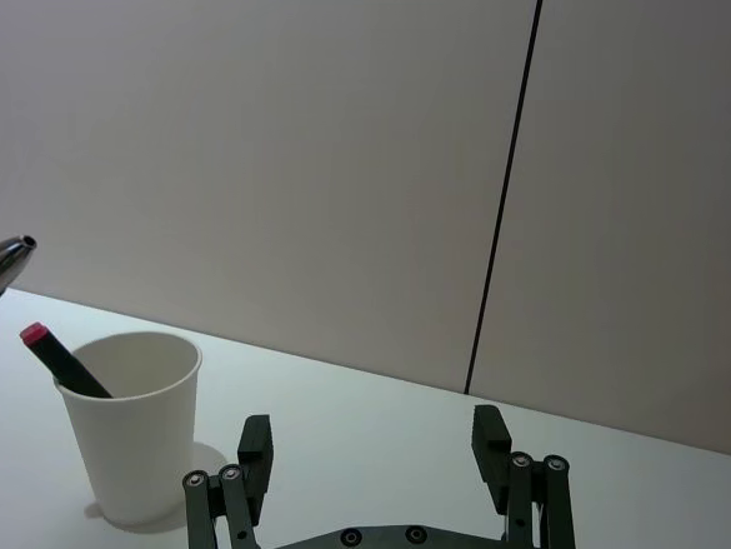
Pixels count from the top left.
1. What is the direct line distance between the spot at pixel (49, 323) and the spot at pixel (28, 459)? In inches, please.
~9.9in
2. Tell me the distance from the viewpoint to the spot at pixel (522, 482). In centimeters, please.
~13.5cm
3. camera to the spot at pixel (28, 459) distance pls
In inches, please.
~14.8in
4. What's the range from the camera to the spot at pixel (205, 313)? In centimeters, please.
~58.8cm
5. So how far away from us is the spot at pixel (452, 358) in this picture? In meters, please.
~0.505m
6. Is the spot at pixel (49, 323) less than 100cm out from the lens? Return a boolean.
true
